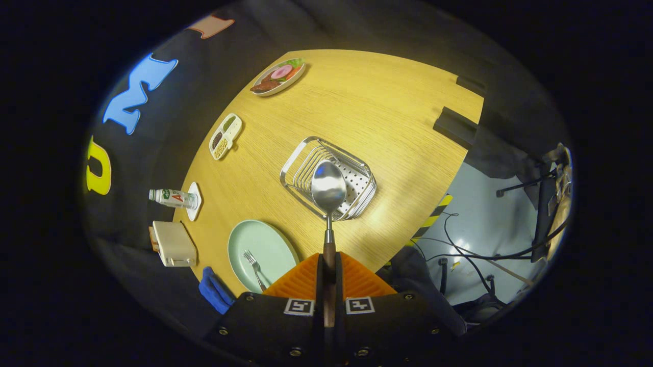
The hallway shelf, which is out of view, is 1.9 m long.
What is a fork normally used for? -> Picking up and eating food
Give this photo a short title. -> Gripper above a wooden table
Which lies at the greater depth: the wooden table seen at (357,102) or the spot at (221,259)? Reply in plain English. -> The spot at (221,259) lies farther out.
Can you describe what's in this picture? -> A gripper holds a metal utensil over a wooden table set with a metal basket, a green plate and a few other items.
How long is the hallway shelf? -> 1.9 m
